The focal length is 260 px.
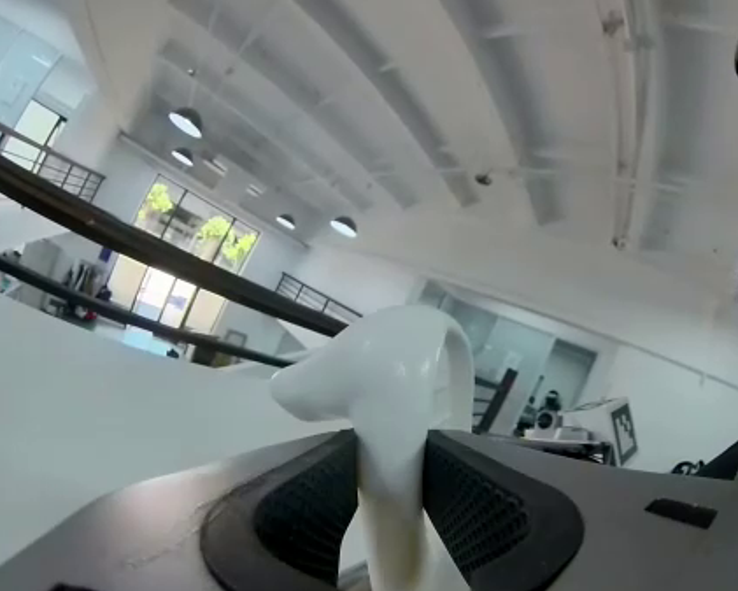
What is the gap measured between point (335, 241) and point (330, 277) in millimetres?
1084

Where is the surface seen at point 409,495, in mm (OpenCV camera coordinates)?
(16, 82, 92)

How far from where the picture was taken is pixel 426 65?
8.971 feet

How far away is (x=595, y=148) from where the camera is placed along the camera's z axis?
2.341m

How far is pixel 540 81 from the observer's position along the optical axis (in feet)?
6.838

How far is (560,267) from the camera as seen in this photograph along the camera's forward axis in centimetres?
380.0

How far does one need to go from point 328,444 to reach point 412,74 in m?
4.270

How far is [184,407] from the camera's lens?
0.504 metres

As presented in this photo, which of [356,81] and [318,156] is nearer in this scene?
[356,81]

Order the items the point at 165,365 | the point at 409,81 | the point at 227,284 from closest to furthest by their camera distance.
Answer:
the point at 165,365, the point at 227,284, the point at 409,81

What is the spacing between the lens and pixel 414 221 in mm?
6086

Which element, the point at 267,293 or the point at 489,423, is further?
the point at 489,423

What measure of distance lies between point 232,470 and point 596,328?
462.5cm

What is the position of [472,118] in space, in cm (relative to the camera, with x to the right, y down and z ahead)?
(142.4, -251.6, 319.0)

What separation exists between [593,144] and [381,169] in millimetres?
4025

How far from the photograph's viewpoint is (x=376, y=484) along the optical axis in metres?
0.094

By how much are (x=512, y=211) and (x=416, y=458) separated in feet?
18.054

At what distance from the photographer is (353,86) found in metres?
3.601

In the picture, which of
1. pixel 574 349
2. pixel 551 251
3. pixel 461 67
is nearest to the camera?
pixel 461 67

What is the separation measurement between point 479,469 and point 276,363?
3.492ft

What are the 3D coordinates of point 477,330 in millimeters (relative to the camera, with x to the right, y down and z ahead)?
(2691, 866, 6209)

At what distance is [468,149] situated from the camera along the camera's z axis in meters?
3.852
